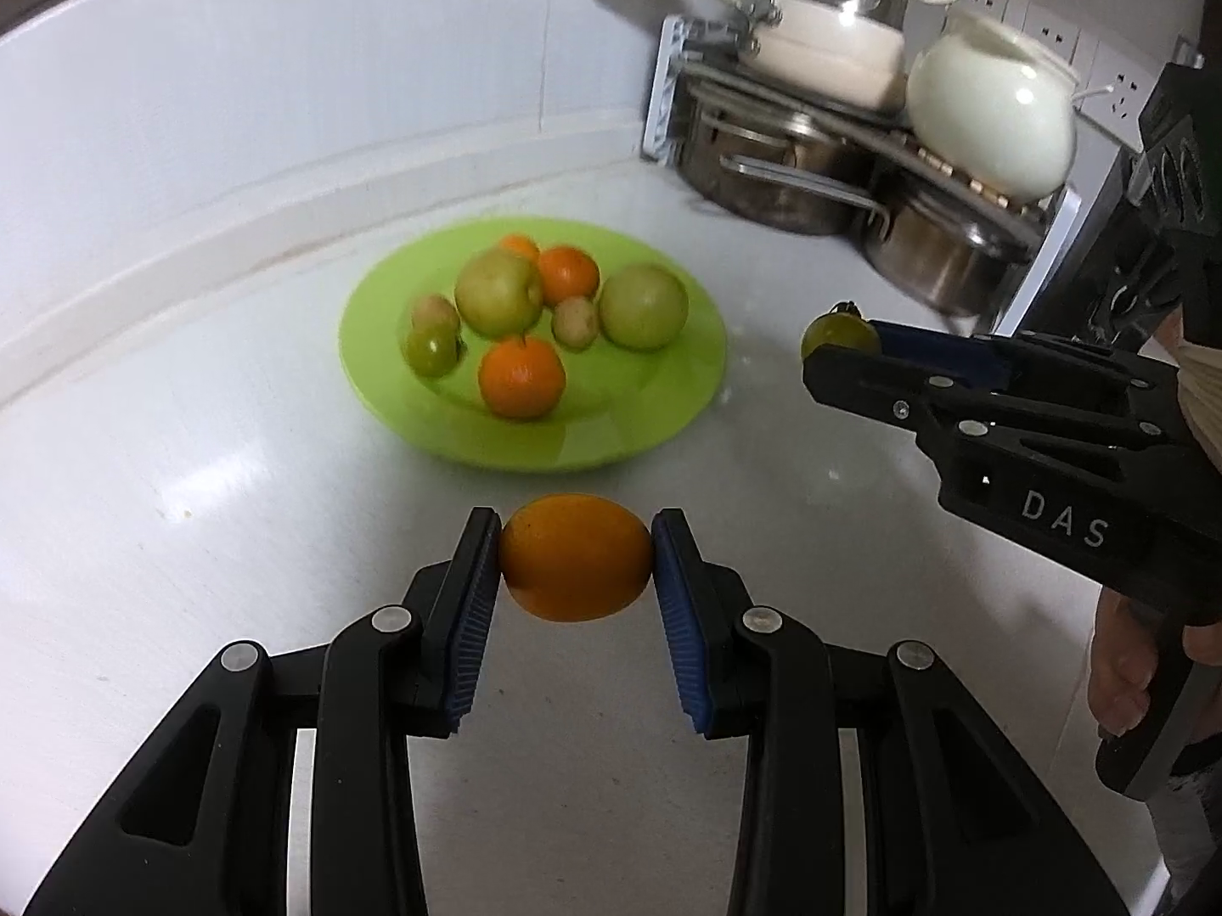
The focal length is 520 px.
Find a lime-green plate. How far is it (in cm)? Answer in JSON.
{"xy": [626, 401], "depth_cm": 26.6}
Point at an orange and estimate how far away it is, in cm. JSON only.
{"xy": [574, 554], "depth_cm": 10.7}
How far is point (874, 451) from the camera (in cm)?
27.0
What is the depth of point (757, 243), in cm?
42.6
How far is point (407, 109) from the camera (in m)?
0.35
